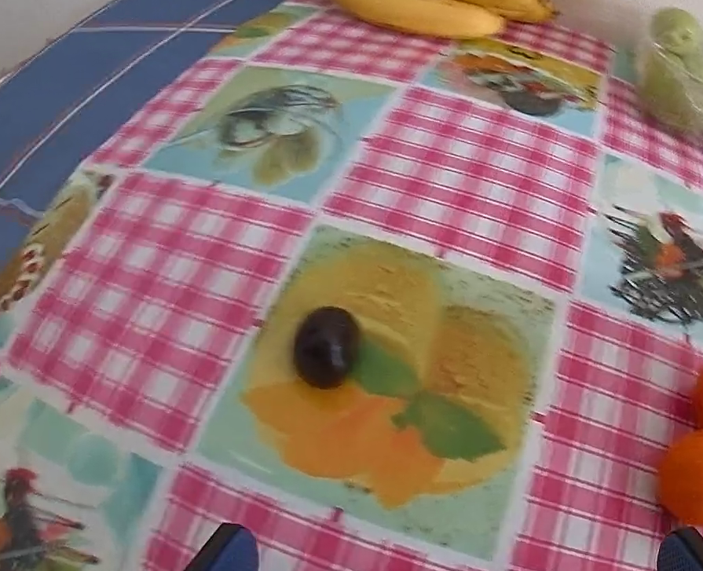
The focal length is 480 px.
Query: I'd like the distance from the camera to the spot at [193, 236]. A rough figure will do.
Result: 23 centimetres
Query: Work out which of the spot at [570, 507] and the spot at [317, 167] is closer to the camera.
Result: The spot at [570, 507]
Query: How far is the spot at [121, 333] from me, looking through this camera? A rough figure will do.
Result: 20 centimetres
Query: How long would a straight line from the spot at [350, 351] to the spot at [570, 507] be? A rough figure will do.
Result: 10 centimetres
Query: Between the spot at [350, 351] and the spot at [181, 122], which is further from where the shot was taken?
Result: The spot at [181, 122]
